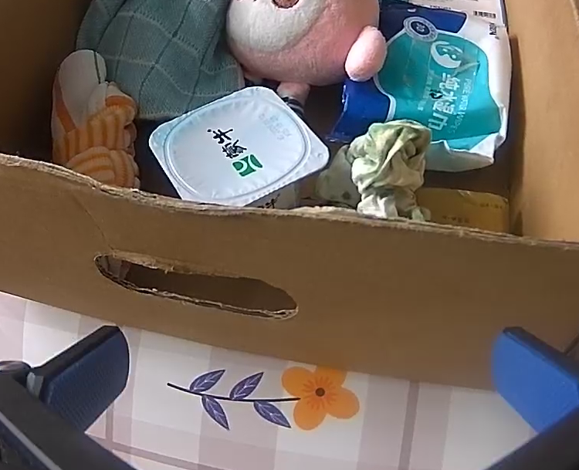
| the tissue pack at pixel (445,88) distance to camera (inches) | 12 |
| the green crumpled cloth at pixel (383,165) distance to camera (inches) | 9 |
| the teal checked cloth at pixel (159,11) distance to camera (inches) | 12 |
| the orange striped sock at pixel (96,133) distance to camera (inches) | 11 |
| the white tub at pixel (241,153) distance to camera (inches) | 11 |
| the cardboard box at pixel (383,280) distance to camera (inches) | 7 |
